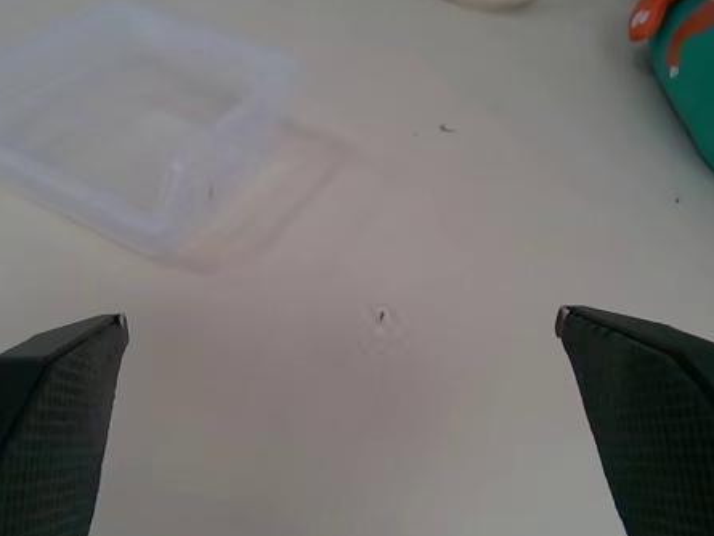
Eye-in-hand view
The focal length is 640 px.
Question: What's the camera's distance to point (666, 45)?
Answer: 16.8 inches.

Question: Which is closest to the camera between point (681, 137) and point (588, 323)?
Answer: Point (588, 323).

Question: Tell me if point (602, 392) is nearer to the camera than 8.2 inches. Return a boolean.
Answer: True

